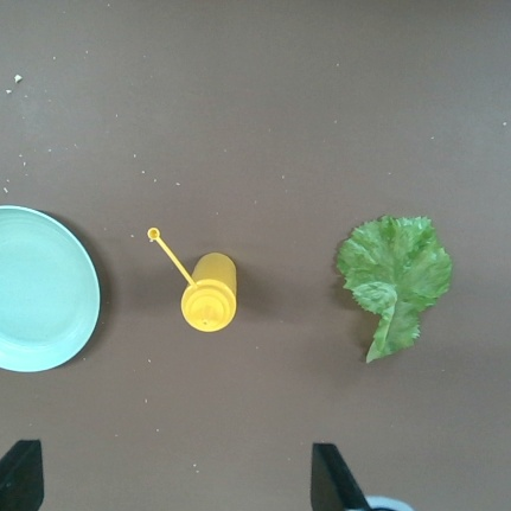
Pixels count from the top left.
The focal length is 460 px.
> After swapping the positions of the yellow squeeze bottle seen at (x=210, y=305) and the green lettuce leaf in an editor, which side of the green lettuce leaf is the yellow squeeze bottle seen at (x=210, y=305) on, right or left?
right
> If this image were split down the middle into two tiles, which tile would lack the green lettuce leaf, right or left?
left
